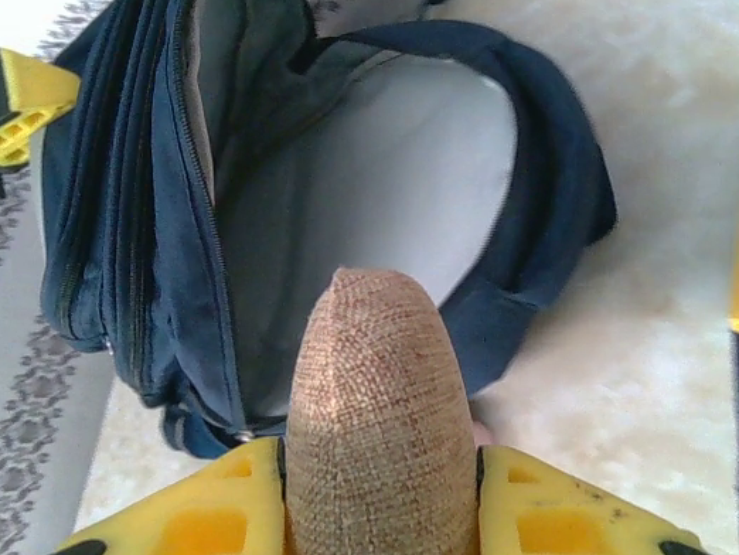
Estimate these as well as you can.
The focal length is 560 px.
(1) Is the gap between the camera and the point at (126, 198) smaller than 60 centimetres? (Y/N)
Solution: Y
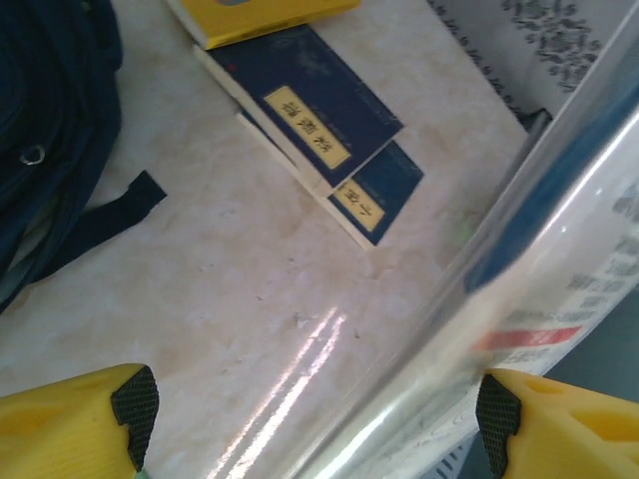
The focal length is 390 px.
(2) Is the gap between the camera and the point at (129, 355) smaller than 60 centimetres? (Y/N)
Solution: Y
